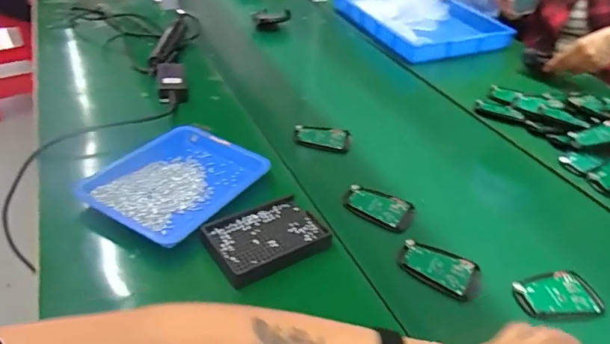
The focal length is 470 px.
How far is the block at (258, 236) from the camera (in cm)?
57.0
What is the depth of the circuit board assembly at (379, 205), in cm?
65.6
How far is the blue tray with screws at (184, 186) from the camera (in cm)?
64.7
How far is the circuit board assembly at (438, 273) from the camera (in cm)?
57.2
